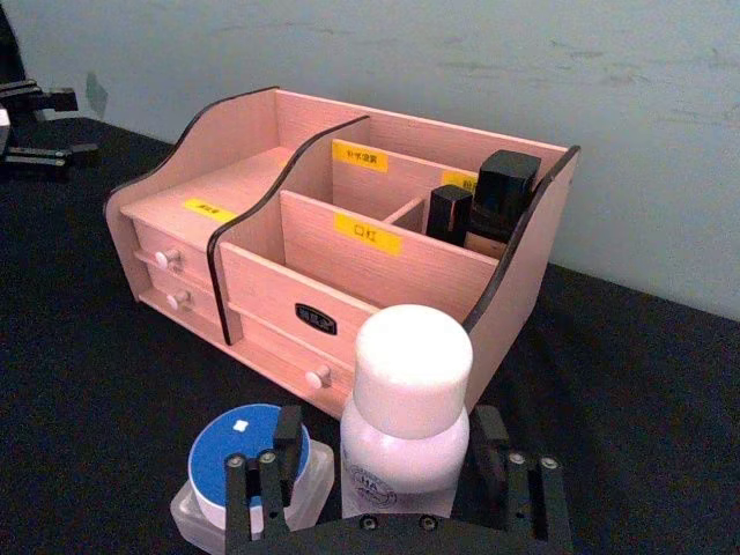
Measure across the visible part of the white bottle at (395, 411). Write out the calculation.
Real span ≈ 4.1 cm
Edges: (345, 409), (466, 415)
Span in the image = √((466 − 345)² + (415 − 409)²) = 121 px
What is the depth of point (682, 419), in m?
0.287
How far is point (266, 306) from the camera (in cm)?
28.4
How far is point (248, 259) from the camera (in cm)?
27.2
